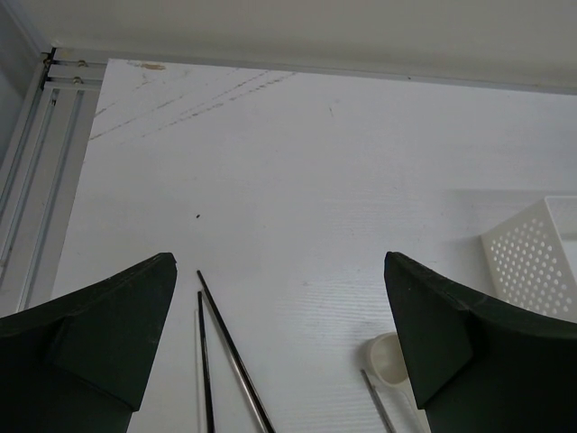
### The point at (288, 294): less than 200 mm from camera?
no

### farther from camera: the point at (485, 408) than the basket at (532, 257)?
no

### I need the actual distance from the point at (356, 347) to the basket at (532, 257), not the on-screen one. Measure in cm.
19.4 cm

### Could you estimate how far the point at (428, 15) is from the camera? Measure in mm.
Maybe 451 mm.

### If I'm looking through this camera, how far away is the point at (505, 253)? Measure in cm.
Maybe 37.9 cm.

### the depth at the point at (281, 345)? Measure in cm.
Depth: 34.4 cm.

